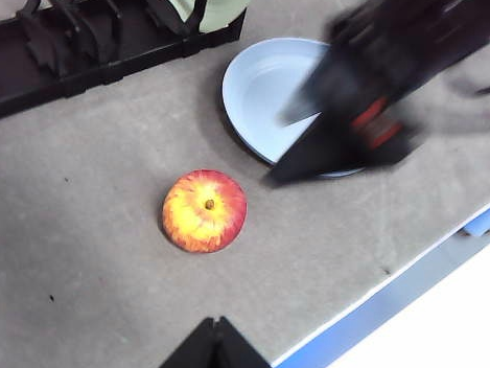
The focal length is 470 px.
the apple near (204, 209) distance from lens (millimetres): 435
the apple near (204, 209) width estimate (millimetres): 76
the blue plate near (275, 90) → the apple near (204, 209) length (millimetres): 205
